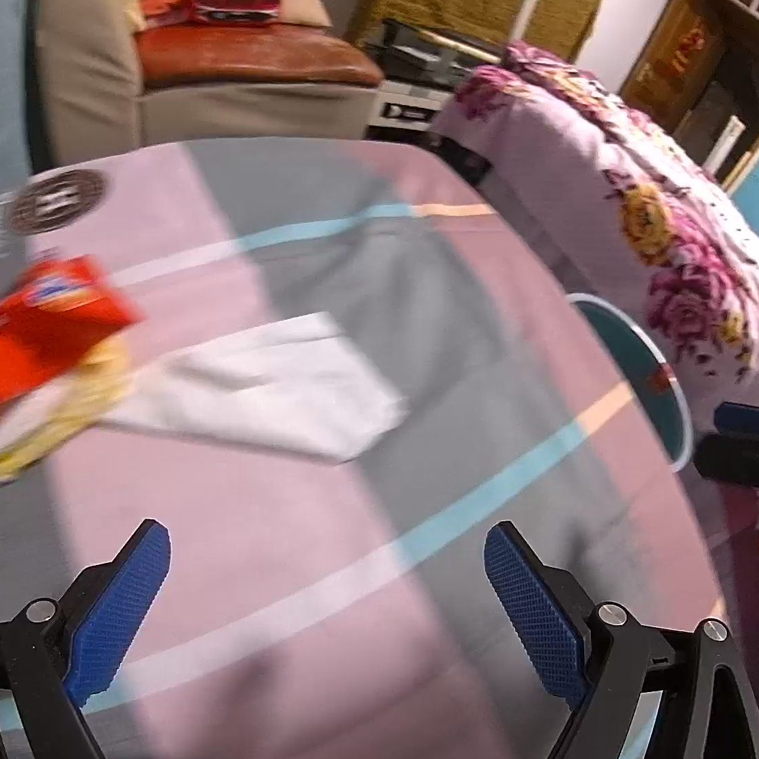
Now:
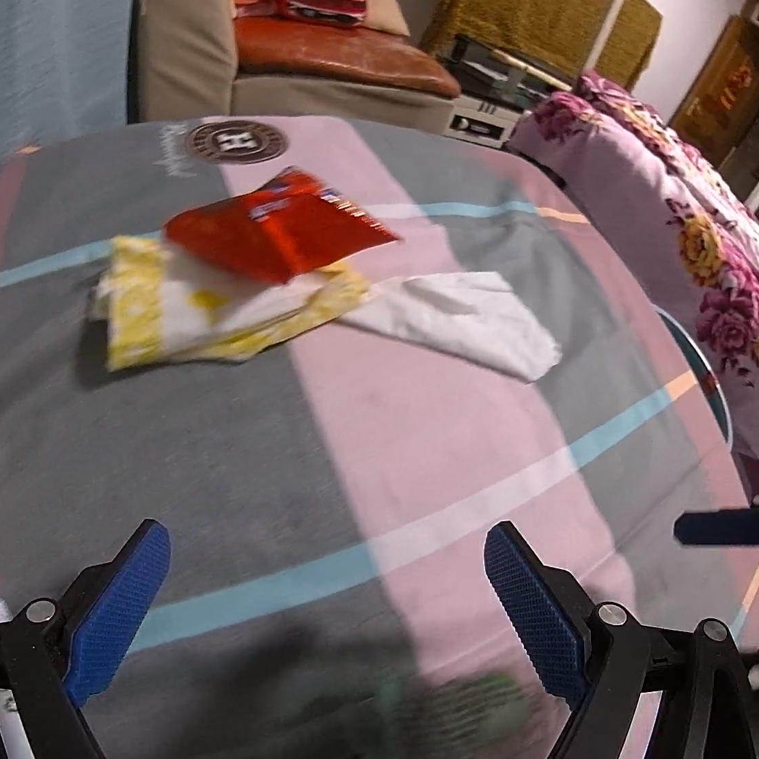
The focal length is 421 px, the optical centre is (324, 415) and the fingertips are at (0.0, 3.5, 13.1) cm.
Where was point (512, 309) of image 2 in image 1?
[332, 361]
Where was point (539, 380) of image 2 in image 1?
[359, 456]
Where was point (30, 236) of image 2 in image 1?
out of view
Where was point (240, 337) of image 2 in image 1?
out of view
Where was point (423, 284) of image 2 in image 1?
[201, 357]
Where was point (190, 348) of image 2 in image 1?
out of view
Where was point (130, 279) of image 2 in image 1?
out of view
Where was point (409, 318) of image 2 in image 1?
[177, 407]
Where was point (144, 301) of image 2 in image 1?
out of view
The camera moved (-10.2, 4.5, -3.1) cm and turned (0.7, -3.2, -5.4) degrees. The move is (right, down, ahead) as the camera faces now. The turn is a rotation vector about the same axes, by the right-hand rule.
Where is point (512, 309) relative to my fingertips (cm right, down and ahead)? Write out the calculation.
In image 1: (332, 361)
Lens distortion: too large to triangulate
Depth ≈ 25.0 cm
Right of the camera ≈ 12.3 cm
Down from the camera ≈ -6.9 cm
From the fingertips = (right, down, depth) - fingertips = (12.3, -6.9, 25.0) - (0.0, 3.5, 13.1) = (12.3, -10.4, 11.9) cm
If I closed now, would that point be between the fingertips? no
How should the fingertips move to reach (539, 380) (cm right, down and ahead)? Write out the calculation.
In image 1: (359, 456)
Lens distortion: too large to triangulate
Depth ≈ 22.8 cm
Right of the camera ≈ 12.9 cm
Down from the camera ≈ -2.1 cm
From the fingertips = (right, down, depth) - fingertips = (12.9, -2.1, 22.8) - (0.0, 3.5, 13.1) = (12.9, -5.6, 9.7) cm
If I closed now, would that point be between the fingertips? no
